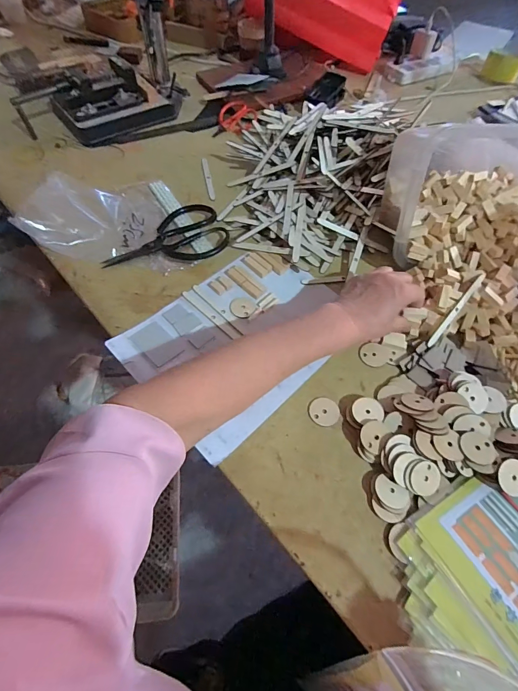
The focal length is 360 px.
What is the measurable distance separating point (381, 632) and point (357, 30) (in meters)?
1.186

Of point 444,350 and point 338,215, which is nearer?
point 444,350

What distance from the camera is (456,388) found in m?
0.400

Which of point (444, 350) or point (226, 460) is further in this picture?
point (444, 350)

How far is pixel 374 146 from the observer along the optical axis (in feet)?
1.803

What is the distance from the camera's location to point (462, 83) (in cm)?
90.1

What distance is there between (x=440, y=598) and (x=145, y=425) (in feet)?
0.965

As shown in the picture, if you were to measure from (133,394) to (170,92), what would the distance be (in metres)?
0.707

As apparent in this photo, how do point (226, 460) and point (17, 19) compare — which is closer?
point (226, 460)

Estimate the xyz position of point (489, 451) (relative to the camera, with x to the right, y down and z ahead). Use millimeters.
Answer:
(235, 108, 366)

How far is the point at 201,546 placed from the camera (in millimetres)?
1041

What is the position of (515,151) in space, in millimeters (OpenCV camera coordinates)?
(395, -299, 541)

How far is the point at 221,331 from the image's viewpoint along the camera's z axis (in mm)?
464

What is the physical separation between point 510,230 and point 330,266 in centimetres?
24.3

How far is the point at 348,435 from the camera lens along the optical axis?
1.308 feet

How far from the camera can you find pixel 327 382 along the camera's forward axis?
0.430 meters

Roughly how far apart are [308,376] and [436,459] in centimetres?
16.0

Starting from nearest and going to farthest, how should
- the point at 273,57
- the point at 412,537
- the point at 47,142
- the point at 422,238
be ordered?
the point at 412,537 < the point at 422,238 < the point at 47,142 < the point at 273,57

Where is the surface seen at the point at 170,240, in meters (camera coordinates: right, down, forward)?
(-0.136, -0.160, 0.539)

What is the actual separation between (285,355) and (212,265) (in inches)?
9.42

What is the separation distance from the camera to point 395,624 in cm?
31.3

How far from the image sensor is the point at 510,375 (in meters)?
0.434

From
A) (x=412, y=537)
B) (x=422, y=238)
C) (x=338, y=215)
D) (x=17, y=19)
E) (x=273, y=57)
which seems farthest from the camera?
(x=17, y=19)
